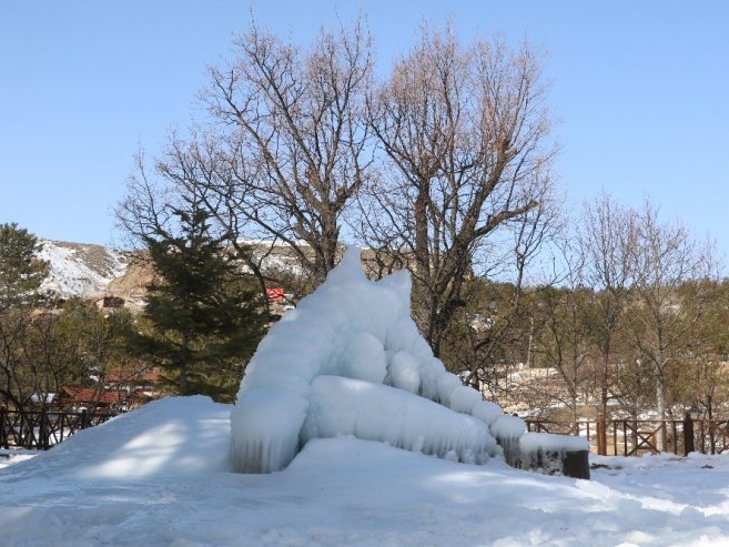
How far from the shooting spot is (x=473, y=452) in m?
8.12

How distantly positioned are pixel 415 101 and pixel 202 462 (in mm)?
14469

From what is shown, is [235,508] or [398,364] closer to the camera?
[235,508]

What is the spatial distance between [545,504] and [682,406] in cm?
3187

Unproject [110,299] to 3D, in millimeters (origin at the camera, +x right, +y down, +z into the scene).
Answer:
(-19941, 2000, 54363)

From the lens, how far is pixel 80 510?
4781mm

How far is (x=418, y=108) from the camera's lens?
63.7 ft

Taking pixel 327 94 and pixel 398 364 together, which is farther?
pixel 327 94

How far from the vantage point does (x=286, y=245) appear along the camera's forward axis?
23547mm

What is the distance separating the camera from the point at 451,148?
18.9 metres

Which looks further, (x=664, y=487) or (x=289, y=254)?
(x=289, y=254)

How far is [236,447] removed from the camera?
676 cm

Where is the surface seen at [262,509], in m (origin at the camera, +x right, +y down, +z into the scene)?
(-0.77, 1.79, 5.23)

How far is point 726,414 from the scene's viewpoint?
31813 millimetres

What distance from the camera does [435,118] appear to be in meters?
19.3

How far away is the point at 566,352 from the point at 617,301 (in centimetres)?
846

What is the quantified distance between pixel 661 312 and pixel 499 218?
1302 centimetres

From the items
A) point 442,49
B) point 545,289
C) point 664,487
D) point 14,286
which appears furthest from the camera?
point 14,286

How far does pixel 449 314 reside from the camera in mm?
19862

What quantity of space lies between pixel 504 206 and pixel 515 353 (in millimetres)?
7033

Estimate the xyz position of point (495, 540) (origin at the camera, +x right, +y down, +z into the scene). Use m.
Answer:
(0.87, 1.77, 4.56)

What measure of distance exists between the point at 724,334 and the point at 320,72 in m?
24.7

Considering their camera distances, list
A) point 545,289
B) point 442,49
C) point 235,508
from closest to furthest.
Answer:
1. point 235,508
2. point 442,49
3. point 545,289
